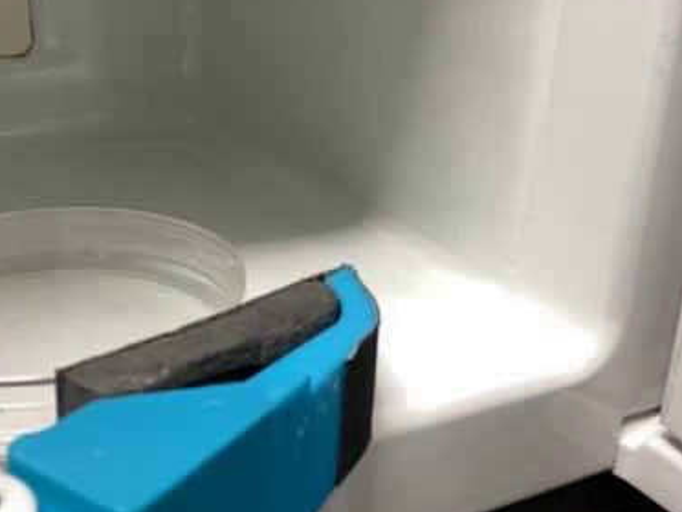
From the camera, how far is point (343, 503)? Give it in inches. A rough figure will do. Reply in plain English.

The distance between the lens and point (343, 503) is 7 inches.

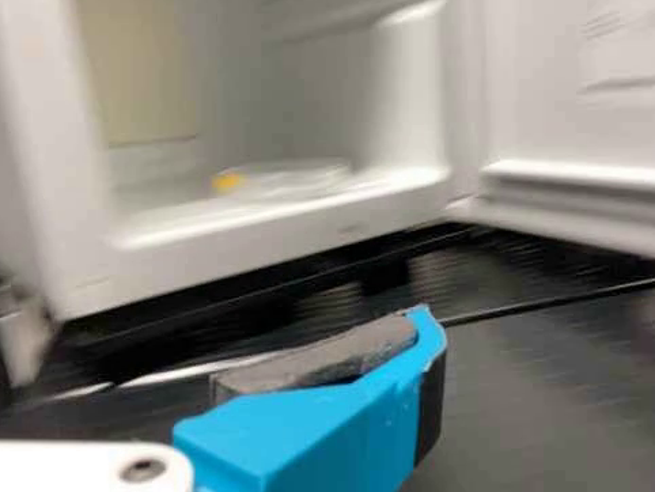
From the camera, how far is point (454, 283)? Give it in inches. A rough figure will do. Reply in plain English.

The distance between the lens and point (454, 283) is 18 inches.

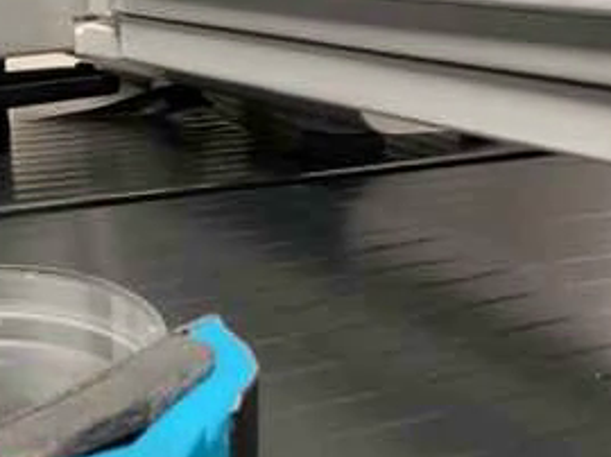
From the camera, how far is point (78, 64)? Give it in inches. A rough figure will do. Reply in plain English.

The distance between the lens and point (78, 64) is 19 inches.

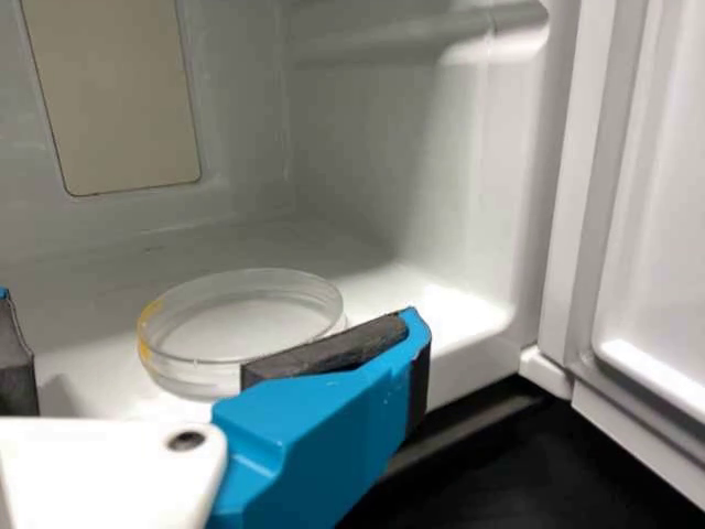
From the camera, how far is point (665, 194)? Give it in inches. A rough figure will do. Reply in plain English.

The distance between the lens and point (665, 194) is 7 inches.

